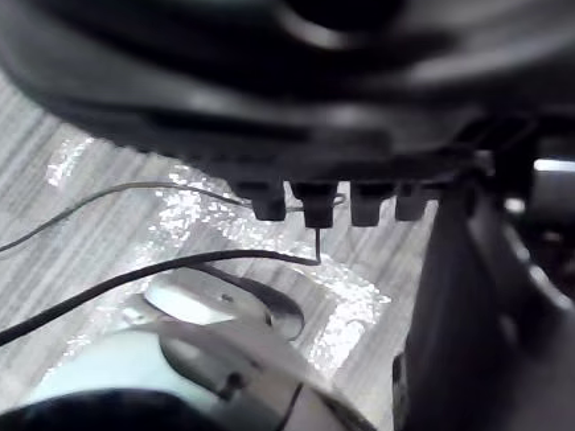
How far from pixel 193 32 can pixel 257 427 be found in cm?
8.2

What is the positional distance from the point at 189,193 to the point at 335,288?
0.830ft

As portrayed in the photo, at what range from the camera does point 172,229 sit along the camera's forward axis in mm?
598

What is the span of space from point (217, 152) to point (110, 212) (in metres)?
0.592

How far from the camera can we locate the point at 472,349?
5.7 cm

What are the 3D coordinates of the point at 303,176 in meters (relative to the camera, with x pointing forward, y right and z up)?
(0.079, 0.003, 0.008)

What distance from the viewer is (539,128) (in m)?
0.050

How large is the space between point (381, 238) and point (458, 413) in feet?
1.735

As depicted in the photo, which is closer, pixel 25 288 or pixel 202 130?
pixel 202 130

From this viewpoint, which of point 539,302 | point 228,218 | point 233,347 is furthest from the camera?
point 228,218

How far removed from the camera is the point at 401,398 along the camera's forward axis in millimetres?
92

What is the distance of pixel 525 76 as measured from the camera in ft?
0.150

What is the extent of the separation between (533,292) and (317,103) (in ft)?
0.120

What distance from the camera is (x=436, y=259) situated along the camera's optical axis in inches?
2.78

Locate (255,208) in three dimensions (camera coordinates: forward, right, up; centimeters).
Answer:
(11.7, -0.9, 0.2)

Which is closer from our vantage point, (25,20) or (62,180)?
(25,20)

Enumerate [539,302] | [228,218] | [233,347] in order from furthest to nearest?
[228,218]
[233,347]
[539,302]

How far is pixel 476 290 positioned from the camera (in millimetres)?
56

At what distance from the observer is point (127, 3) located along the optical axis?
0.161 ft

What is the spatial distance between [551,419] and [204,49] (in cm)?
6.7

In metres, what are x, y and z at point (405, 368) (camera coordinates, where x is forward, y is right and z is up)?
(0.086, 0.027, -0.035)

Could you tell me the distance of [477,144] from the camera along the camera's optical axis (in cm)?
5.6

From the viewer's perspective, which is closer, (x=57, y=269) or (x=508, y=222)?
(x=508, y=222)
